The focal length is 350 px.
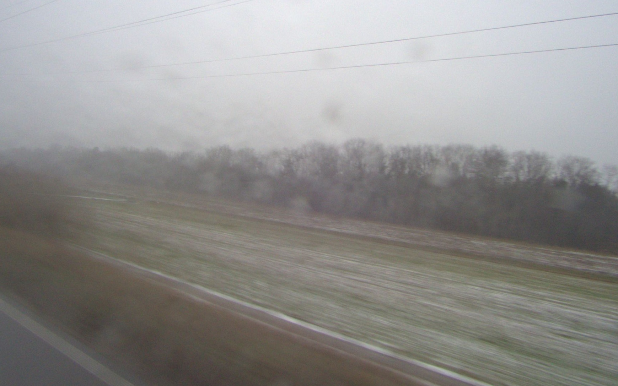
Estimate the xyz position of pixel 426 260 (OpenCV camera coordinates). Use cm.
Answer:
(1265, 693, 3739)

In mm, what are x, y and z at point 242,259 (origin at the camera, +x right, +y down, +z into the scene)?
(-4941, 4706, 25816)

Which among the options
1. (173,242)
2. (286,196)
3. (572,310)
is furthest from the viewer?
(173,242)

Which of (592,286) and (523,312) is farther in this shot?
(592,286)

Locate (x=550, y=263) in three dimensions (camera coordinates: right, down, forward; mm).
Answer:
(32622, 9155, 47083)

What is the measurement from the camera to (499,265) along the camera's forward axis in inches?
1573

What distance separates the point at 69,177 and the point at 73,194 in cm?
61

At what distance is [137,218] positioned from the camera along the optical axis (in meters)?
41.5

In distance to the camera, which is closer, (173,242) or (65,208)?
(65,208)

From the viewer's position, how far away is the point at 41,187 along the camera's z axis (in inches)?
486

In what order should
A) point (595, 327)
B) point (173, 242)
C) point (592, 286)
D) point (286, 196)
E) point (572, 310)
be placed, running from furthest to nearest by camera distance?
point (592, 286) > point (173, 242) > point (572, 310) > point (595, 327) > point (286, 196)

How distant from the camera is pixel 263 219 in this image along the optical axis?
63802 millimetres

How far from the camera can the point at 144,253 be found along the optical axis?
76.8 feet

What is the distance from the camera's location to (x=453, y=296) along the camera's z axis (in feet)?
72.3

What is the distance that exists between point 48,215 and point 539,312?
2471cm

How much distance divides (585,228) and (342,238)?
206ft

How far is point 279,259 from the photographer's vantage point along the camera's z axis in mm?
27253

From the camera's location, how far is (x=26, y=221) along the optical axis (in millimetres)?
12074

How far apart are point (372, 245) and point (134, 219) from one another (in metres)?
29.2

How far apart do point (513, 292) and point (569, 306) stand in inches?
131

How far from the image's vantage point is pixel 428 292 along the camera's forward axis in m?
22.3

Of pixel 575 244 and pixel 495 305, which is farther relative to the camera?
pixel 575 244

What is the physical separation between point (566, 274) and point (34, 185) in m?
47.4
